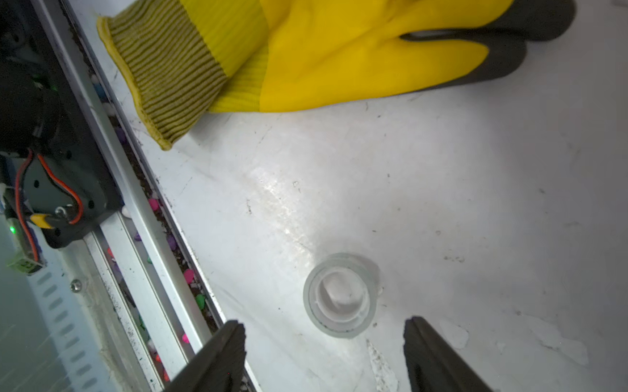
The difference in camera distance, the spot at (120, 390) minus the spot at (131, 78), is 0.056 m.
Measured from the camera, the spot at (556, 220) is 0.118 m away.
A straight line from the spot at (131, 78) to the spot at (521, 166) would be 0.210 m long.
The distance from the spot at (46, 305) to the spot at (585, 351) is 0.369 m.
